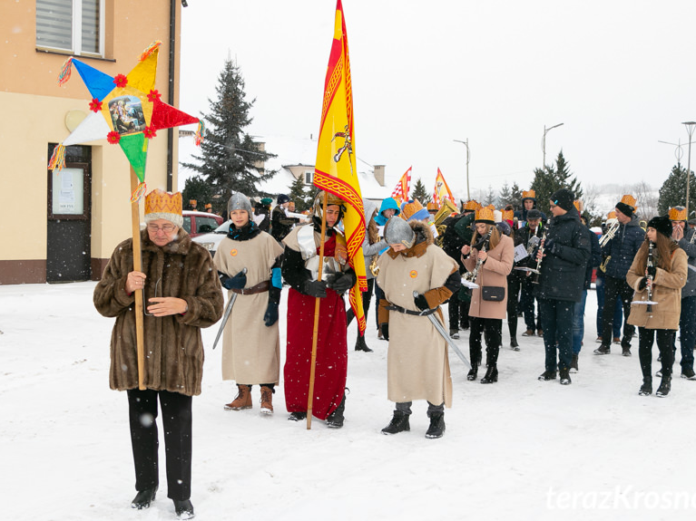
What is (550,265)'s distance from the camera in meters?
8.09

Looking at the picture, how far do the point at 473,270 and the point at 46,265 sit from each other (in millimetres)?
10117

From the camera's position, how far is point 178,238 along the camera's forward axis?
13.9ft

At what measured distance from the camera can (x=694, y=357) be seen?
9.80 metres

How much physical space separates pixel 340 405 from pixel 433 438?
34.3 inches

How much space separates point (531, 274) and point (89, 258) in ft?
32.6

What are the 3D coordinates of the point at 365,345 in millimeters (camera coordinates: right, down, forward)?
(244, 1203, 9872)

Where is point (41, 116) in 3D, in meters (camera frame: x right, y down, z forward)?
(-6.39, -3.01, 14.70)

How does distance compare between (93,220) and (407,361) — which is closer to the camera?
(407,361)

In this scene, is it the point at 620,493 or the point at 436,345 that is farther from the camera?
the point at 436,345

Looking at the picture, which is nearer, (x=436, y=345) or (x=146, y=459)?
(x=146, y=459)

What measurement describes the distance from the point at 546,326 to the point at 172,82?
38.4ft

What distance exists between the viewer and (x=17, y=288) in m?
14.0

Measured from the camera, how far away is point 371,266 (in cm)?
989

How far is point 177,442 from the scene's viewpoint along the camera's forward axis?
422 centimetres

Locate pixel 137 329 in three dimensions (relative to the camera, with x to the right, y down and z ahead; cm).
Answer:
(-122, 40, 409)

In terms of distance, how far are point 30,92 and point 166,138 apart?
3.14m

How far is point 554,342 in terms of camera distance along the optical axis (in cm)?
810

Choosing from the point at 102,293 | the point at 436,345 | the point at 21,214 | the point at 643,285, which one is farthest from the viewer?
the point at 21,214

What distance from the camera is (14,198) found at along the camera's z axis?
14453 millimetres

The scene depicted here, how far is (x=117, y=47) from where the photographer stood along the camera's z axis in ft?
51.0

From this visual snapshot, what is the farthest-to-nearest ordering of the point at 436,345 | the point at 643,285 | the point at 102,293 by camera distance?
the point at 643,285 → the point at 436,345 → the point at 102,293

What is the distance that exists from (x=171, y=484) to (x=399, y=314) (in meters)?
2.54
